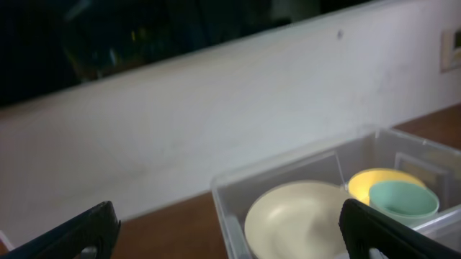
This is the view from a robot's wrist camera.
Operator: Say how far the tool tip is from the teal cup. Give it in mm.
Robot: About 350 mm straight-line.
